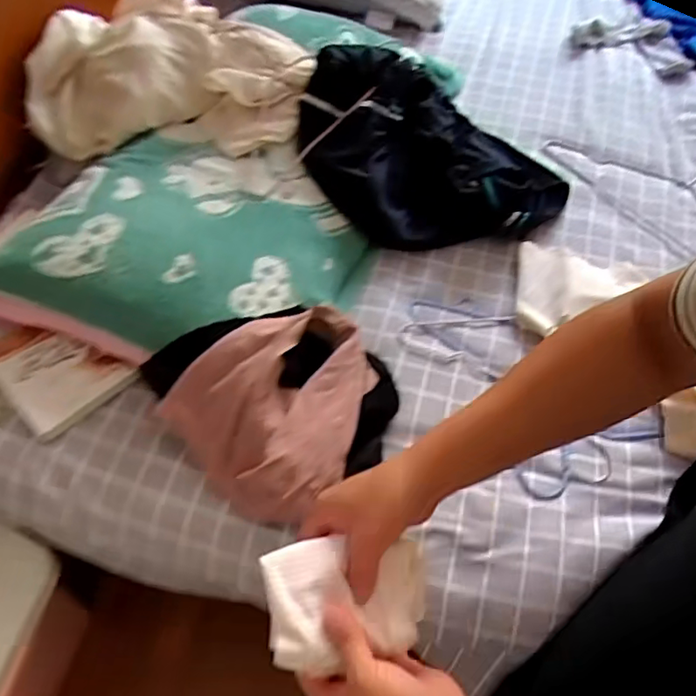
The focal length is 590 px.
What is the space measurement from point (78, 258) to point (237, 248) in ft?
0.594

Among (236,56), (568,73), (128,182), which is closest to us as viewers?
(128,182)

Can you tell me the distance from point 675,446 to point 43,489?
0.703m

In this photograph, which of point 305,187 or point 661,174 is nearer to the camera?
point 305,187

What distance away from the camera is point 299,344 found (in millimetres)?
672

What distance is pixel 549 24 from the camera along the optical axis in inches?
47.60

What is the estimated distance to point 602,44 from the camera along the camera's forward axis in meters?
1.143

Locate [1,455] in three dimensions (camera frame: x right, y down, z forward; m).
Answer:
(-0.385, 0.119, 0.659)

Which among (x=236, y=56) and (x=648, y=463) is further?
(x=236, y=56)

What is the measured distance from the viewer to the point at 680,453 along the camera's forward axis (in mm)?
669

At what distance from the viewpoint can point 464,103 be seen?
1008mm

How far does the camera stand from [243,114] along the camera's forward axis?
0.834 metres

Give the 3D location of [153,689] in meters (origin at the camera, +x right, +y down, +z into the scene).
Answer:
(-0.311, 0.546, 0.947)

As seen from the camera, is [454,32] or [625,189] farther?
[454,32]

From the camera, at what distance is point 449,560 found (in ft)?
1.982

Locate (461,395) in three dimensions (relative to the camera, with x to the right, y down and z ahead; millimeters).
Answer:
(137, 57, 715)

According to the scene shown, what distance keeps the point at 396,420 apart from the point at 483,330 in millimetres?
177

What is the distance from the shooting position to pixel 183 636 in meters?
0.986

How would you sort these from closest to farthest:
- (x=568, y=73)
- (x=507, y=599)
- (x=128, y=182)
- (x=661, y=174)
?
1. (x=507, y=599)
2. (x=128, y=182)
3. (x=661, y=174)
4. (x=568, y=73)

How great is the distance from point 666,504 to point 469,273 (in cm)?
37.2

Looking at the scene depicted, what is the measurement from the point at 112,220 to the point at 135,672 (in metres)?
0.715

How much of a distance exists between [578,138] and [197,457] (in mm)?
795

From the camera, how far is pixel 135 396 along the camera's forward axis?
69.9 centimetres
